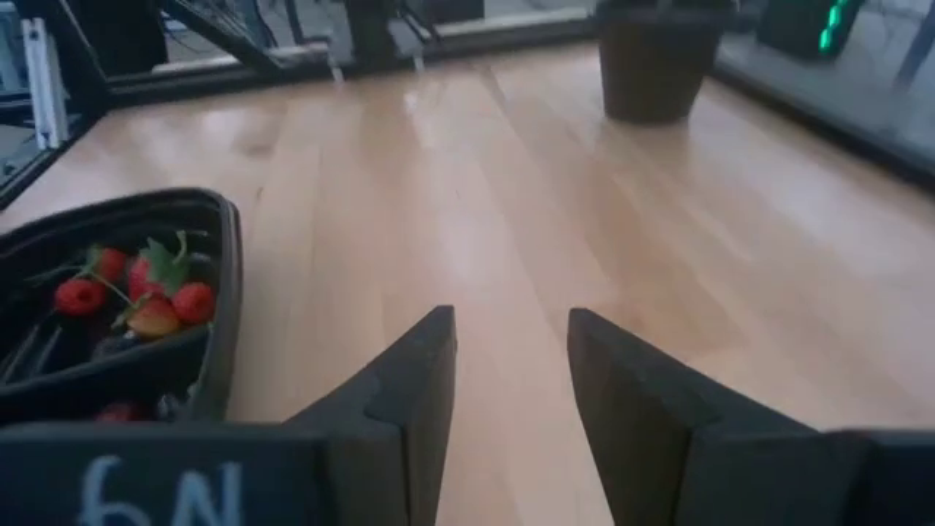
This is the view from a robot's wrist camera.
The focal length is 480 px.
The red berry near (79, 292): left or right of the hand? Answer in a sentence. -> Compared with the jaws, the red berry near (79, 292) is off to the left.
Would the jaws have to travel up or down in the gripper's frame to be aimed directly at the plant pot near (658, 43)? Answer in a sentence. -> In the tool frame, the vertical direction toward the plant pot near (658, 43) is up.
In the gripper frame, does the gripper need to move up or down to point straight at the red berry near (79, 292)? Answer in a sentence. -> In gripper coordinates, pointing straight at the red berry near (79, 292) requires the gripper to move down.
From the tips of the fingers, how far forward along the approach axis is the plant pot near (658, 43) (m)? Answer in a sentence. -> The axial distance from the jaws to the plant pot near (658, 43) is 0.336 m.
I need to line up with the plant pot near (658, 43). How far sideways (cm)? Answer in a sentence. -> Seen from the wrist camera, the plant pot near (658, 43) is offset from the fingertips by 14.7 cm right.
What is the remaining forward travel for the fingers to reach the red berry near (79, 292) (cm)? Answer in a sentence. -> The approach depth from the fingertips to the red berry near (79, 292) is about 16.5 cm.
